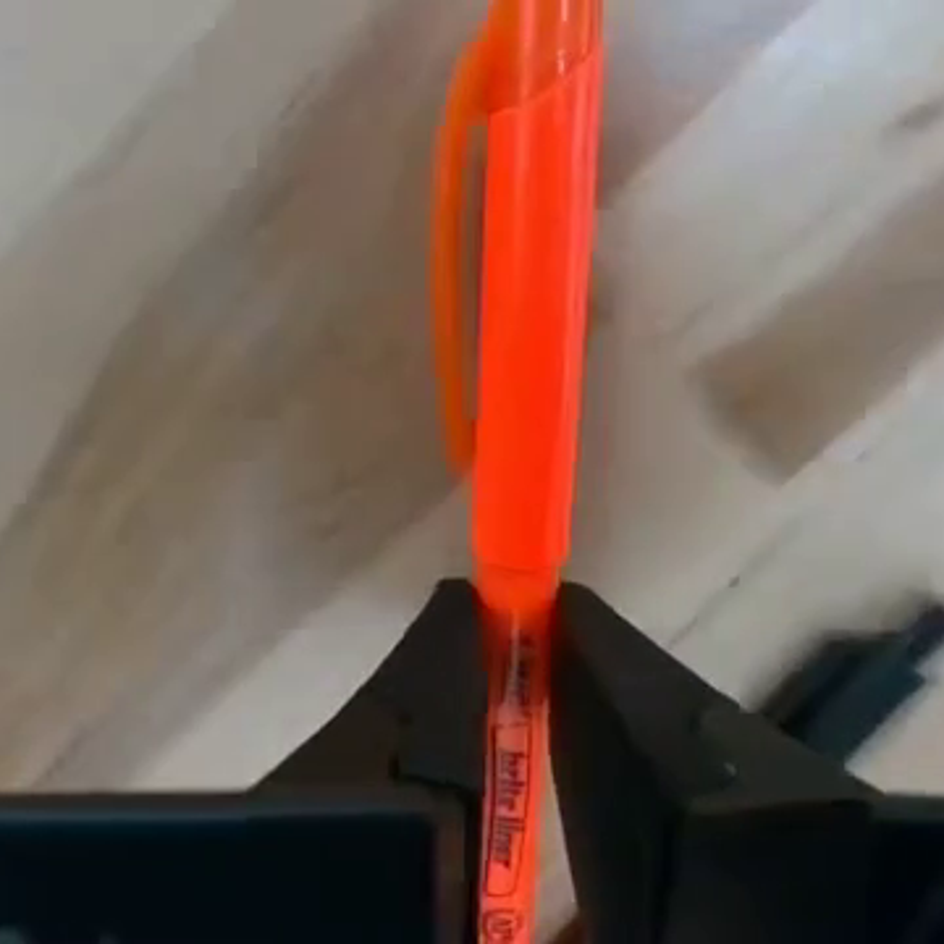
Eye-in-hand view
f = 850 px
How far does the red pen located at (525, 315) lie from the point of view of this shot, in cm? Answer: Approx. 9 cm.
